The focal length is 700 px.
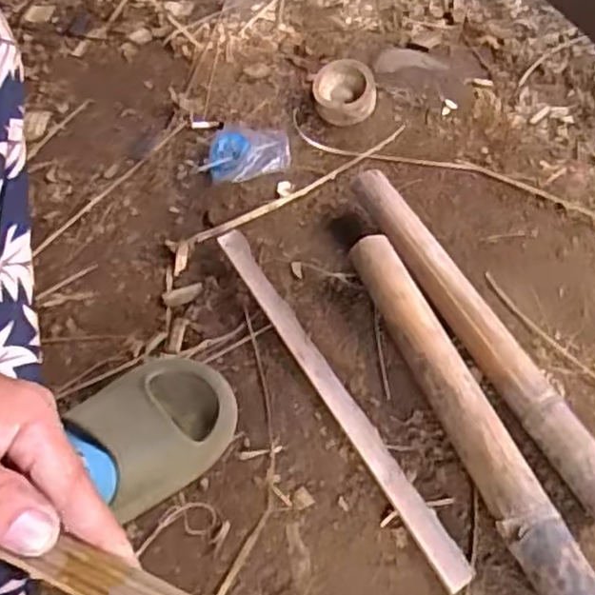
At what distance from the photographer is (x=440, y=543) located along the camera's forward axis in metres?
0.601

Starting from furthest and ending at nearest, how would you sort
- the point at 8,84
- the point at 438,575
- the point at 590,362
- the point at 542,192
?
the point at 542,192, the point at 590,362, the point at 438,575, the point at 8,84

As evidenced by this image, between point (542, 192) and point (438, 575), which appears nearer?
point (438, 575)

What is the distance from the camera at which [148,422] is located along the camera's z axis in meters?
0.627

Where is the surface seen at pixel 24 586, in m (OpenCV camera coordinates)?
(-0.190, 0.197, 0.562)

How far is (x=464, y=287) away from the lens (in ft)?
2.184

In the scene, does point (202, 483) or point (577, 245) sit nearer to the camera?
point (202, 483)

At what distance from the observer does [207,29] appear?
923 millimetres

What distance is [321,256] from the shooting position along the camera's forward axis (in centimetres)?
74.6

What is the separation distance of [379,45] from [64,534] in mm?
739

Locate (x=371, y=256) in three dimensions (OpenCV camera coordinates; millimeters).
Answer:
(73, -42, 685)

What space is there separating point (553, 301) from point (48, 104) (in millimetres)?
647

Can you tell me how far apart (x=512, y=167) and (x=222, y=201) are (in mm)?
337

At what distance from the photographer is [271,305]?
0.713 m

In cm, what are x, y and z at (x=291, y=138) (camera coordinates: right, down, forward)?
(-0.7, -19.1, 82.4)

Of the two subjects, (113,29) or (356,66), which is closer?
(356,66)

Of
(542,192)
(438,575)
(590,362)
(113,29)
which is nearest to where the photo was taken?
(438,575)

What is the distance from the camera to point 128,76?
89.2cm

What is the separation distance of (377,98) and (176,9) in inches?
13.04

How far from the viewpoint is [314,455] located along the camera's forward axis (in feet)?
2.114

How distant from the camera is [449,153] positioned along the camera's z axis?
0.809m

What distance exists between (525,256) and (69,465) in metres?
0.531

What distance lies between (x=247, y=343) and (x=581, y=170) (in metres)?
0.429
